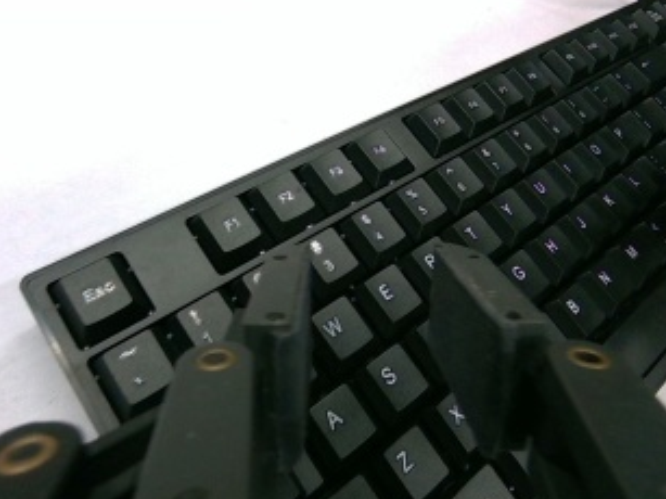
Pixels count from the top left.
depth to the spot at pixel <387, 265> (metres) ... 0.141
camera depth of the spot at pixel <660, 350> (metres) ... 0.153
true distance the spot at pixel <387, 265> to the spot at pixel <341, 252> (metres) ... 0.016
